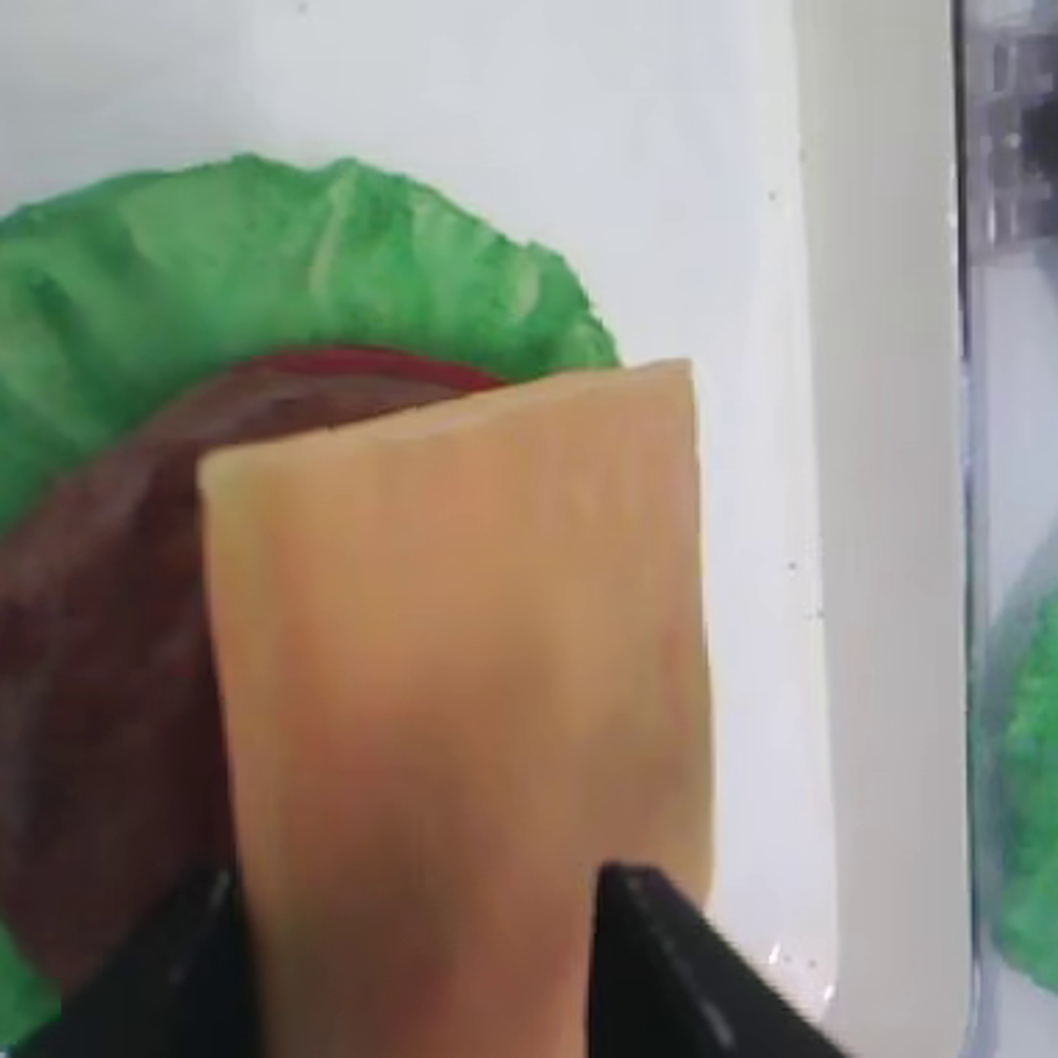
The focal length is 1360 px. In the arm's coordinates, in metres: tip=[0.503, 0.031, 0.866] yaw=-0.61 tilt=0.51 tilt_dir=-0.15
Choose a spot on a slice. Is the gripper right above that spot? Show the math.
Slice: pixel (456, 584)
Spot straight below the gripper: (419, 911)
Gap right in the picture ≈ 0.007 m
Gap up in the picture ≈ 0.029 m
Picture right, in the arm's axes = (cos(yaw), sin(yaw)) = (cos(-0.61), sin(-0.61)) = (0.820, -0.573)
Picture up, in the arm's axes = (-sin(yaw), cos(yaw)) = (0.573, 0.820)
Move = gap right × picture right + gap up × picture up = 0.007 × (0.820, -0.573) + 0.029 × (0.573, 0.820) = (0.022, 0.020) m
New position = tip + move = (0.503, 0.031) + (0.022, 0.020) = (0.525, 0.051) m
Distance to move = √(0.022² + 0.020²) = 0.030 m
Lined up (within 0.02 m)? 0.030 ≥ 0.02, so no
